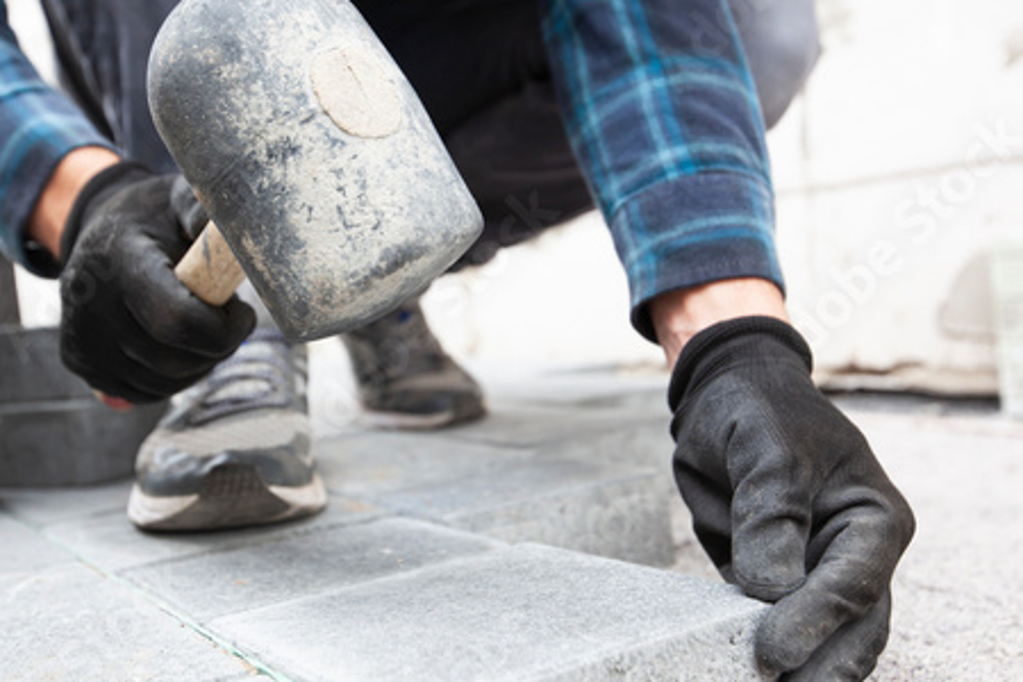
which is nearer, the black work glove at pixel (787, 510) or the gray sneaker at pixel (233, 446) Answer: The black work glove
Could you tell me the width of the gray sneaker at pixel (233, 446)? No need to be exact. Answer: Roughly 10 cm
How far into the scene is the square paving stone at pixel (301, 564), counting from the camera? No need to be exact. Answer: Roughly 71 cm
what length is the square paving stone at pixel (301, 564)
No need to be exact. Answer: Roughly 18 cm
